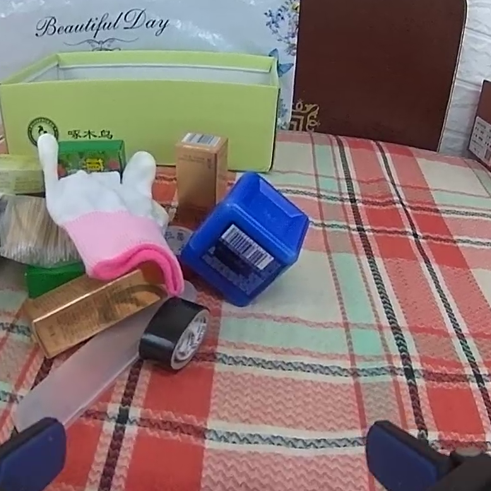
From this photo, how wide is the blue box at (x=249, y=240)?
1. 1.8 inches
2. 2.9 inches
2

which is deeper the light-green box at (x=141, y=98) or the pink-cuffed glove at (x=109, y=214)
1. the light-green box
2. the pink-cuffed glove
1

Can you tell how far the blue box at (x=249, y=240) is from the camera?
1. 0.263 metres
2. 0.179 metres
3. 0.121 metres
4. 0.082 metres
1

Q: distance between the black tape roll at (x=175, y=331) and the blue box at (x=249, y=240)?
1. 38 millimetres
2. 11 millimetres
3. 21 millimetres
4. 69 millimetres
4

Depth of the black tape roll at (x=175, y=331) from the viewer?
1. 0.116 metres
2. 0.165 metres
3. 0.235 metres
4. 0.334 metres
3

